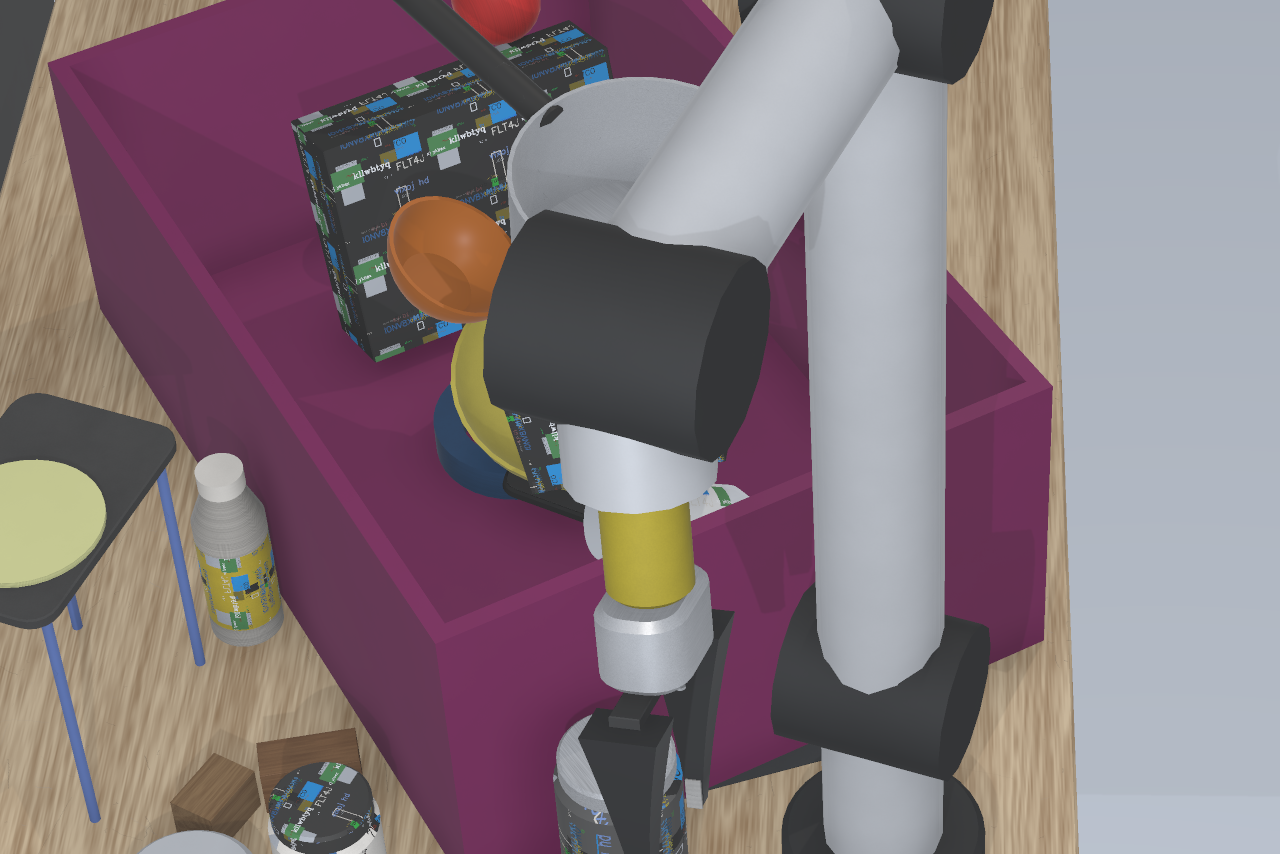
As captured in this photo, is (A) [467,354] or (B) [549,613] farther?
(A) [467,354]

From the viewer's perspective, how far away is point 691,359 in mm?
1515

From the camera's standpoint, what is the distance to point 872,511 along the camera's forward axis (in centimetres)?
187.2

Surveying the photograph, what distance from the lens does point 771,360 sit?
244.4cm

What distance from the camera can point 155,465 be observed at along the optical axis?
6.986ft

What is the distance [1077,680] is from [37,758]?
1.37 metres

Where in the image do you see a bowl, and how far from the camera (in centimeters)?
(446, 257), 236.2 centimeters

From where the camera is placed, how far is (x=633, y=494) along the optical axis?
1.57 meters

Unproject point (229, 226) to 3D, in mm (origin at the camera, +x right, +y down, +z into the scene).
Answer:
(-288, -140, 2518)

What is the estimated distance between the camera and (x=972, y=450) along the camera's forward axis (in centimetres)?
210.0

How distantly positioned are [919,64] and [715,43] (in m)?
0.72

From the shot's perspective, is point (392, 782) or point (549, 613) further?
point (392, 782)

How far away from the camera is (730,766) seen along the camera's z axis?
7.142 ft

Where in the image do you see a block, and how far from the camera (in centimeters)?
(217, 798), 215.4 centimeters

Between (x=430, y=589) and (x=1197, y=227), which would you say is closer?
(x=430, y=589)

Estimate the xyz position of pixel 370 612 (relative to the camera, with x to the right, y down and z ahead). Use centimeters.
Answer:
(-15.7, 10.8, 209.7)

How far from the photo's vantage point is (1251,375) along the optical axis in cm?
362.8

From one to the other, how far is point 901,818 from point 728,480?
378 millimetres

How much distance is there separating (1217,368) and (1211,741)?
49.8cm
